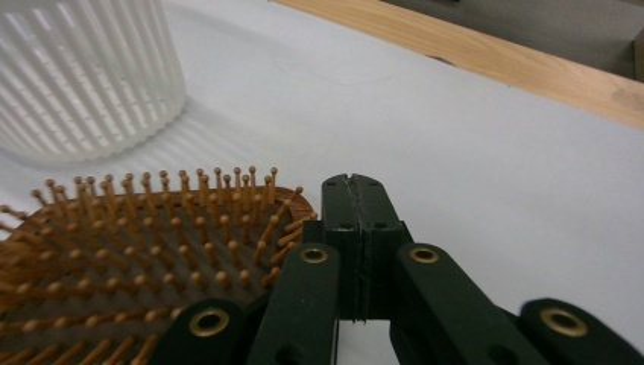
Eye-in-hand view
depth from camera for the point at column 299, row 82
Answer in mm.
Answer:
Estimated at 220 millimetres.
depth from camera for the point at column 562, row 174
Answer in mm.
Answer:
Estimated at 188 millimetres.
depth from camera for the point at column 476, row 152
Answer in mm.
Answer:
Estimated at 193 millimetres.
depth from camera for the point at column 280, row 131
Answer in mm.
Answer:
Estimated at 194 millimetres.
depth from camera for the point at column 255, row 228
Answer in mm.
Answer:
Estimated at 117 millimetres.
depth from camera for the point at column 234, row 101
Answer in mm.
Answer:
Estimated at 207 millimetres.
